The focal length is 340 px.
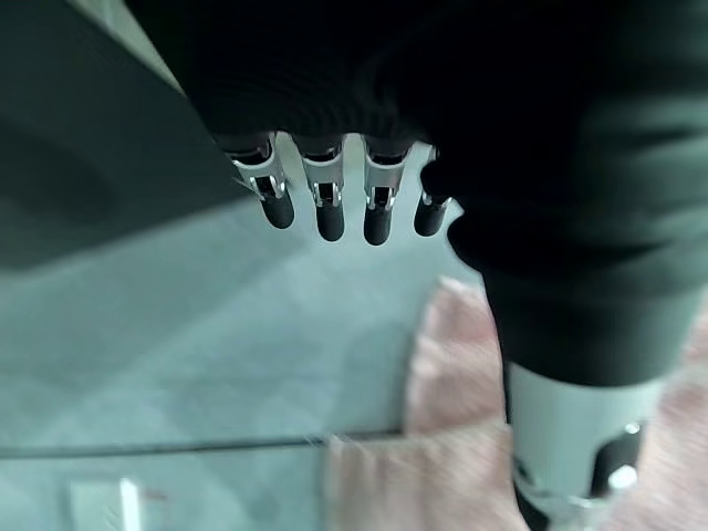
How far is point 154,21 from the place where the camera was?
6.0 cm

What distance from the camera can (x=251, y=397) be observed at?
325mm

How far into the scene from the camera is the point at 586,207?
0.052 metres

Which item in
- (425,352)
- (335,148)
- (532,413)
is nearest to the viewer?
(532,413)

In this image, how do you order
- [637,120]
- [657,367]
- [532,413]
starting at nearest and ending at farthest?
1. [637,120]
2. [657,367]
3. [532,413]

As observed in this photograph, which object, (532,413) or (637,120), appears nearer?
(637,120)

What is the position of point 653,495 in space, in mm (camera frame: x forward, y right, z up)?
(226, 193, -138)

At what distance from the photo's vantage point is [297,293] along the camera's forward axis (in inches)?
12.74

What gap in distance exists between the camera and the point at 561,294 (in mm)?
62

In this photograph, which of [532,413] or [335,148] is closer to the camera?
[532,413]

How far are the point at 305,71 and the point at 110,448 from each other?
17.77 inches

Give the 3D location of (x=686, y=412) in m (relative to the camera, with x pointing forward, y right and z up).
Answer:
(0.226, 0.215, -0.083)

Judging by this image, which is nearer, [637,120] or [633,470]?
[637,120]

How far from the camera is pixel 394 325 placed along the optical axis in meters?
0.290

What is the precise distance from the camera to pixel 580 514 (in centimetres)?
10.3

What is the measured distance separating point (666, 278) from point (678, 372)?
0.810ft

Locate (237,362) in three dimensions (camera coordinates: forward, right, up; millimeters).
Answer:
(335, -119, -73)

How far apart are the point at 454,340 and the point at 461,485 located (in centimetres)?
10.7

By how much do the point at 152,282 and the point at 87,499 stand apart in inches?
9.52

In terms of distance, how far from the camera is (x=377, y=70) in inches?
2.37

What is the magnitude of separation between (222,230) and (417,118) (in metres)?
0.332

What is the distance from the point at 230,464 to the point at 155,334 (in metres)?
0.157

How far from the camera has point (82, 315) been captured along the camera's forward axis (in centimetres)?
40.6
